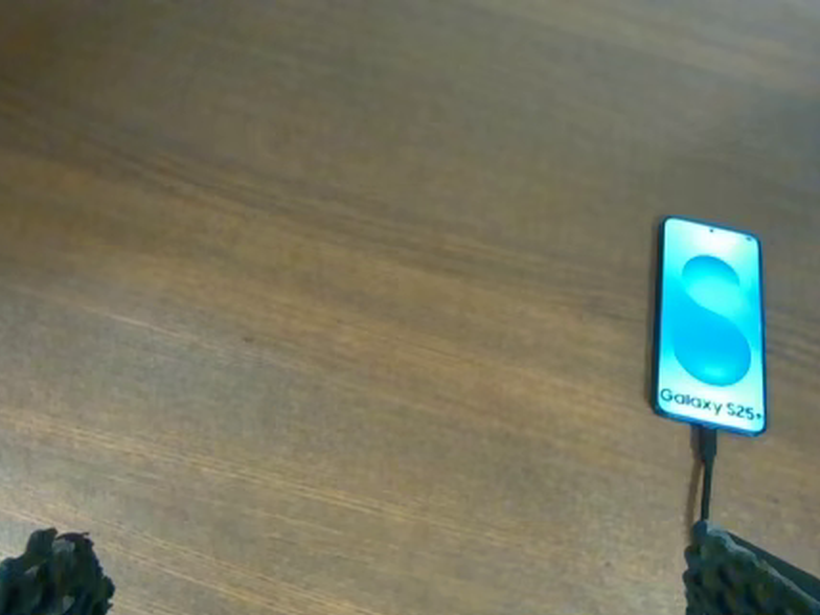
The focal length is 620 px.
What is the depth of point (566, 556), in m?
0.365
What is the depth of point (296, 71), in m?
0.486
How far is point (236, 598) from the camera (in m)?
0.338
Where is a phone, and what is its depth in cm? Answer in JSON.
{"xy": [707, 382], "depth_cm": 40.9}
